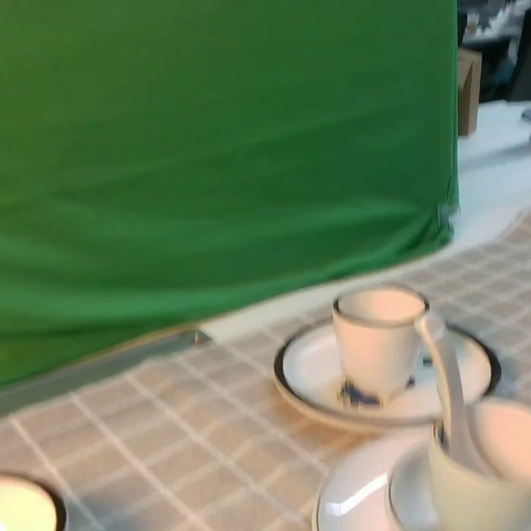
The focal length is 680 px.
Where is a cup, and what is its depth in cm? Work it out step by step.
Pixel: (376, 314)
Endpoints: (376, 286), (395, 396)
Apparent span = √((395 − 376)² + (396 − 286)²) = 112 px
Actual span ≈ 9.3 cm
Distance = focal length × actual span ÷ apparent span = 680 × 9.3 ÷ 112 = 56.5 cm
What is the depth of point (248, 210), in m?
0.719
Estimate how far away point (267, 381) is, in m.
0.599
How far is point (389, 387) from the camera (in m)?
0.562
